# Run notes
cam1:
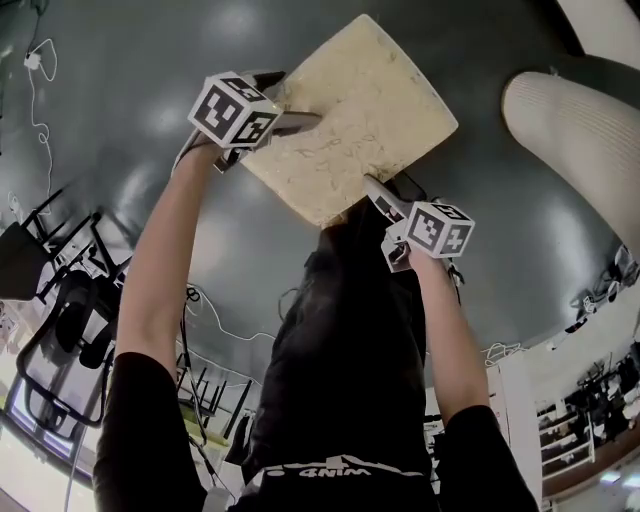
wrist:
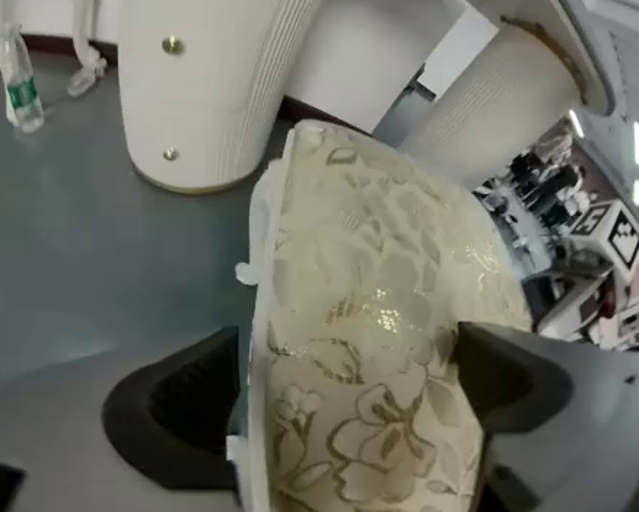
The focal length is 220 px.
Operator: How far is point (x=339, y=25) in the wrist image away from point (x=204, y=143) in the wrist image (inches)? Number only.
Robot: 24.8
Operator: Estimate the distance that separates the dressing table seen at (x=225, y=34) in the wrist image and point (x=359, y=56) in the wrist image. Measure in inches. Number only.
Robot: 24.2
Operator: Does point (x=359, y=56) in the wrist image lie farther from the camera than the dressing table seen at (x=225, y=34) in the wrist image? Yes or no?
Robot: yes
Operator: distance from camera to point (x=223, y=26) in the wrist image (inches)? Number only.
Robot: 8.4
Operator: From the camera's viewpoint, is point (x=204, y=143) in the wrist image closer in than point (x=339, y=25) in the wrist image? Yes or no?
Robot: yes
